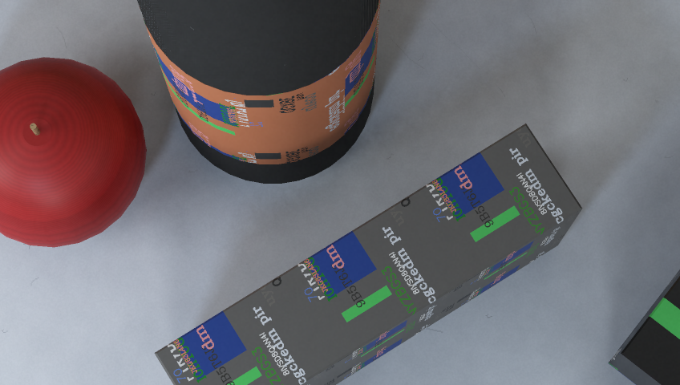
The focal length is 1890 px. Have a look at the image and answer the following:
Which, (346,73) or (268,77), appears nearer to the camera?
(268,77)

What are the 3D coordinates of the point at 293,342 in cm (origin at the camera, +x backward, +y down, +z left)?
(-72.2, 5.7, 1.8)

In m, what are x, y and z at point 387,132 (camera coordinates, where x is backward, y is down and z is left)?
(-0.826, -0.026, -0.021)

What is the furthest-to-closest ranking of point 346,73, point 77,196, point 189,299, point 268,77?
1. point 189,299
2. point 77,196
3. point 346,73
4. point 268,77

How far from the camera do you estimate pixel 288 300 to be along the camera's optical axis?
2.379 feet

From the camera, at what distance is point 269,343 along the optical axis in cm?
72.2

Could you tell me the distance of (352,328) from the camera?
723 mm

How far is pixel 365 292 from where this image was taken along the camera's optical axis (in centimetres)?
72.6

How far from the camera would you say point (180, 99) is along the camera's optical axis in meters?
0.733

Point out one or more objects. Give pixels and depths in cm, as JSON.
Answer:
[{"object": "box", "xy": [386, 275], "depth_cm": 72.7}]

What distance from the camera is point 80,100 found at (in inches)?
29.90

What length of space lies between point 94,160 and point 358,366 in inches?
5.53

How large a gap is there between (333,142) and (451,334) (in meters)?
0.100

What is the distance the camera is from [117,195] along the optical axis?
2.524 ft

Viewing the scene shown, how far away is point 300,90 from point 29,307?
0.661 ft

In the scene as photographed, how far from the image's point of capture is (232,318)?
724mm

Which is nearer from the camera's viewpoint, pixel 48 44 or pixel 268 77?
pixel 268 77

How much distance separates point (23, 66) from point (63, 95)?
0.083ft
